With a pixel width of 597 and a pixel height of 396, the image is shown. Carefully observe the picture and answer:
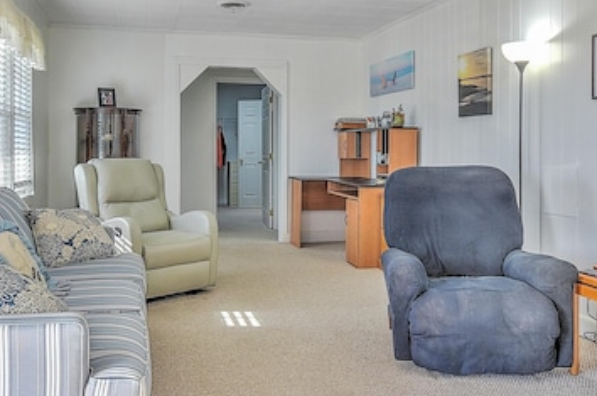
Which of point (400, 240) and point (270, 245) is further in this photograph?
point (270, 245)

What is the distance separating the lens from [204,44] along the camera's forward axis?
22.9 ft

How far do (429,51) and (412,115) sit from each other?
0.68 metres

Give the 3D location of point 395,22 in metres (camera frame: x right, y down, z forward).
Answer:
(0.98, -1.78, 6.42)

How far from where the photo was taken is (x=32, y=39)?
15.8 ft

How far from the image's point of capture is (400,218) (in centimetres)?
358

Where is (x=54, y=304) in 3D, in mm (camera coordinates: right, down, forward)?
(-812, 352, 2126)

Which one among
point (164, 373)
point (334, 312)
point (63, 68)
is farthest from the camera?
point (63, 68)

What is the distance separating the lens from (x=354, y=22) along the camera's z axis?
254 inches

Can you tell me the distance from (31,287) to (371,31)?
18.1 feet

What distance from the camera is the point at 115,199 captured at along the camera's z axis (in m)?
4.80

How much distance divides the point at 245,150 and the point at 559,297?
863cm

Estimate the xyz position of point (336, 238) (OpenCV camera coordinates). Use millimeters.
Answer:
(439, 465, 7572)

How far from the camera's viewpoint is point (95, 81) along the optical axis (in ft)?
22.0

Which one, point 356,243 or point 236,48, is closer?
point 356,243

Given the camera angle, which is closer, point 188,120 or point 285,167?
point 285,167

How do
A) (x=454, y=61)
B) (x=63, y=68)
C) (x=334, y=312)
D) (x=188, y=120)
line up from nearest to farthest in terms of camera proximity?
(x=334, y=312) → (x=454, y=61) → (x=63, y=68) → (x=188, y=120)

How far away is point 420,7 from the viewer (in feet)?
18.9

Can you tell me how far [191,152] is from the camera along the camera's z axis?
880 centimetres

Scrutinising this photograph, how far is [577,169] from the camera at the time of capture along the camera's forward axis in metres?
3.93

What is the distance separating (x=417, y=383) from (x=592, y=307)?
146cm

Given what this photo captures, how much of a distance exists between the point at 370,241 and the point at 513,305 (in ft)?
9.20

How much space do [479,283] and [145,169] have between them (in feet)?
9.41
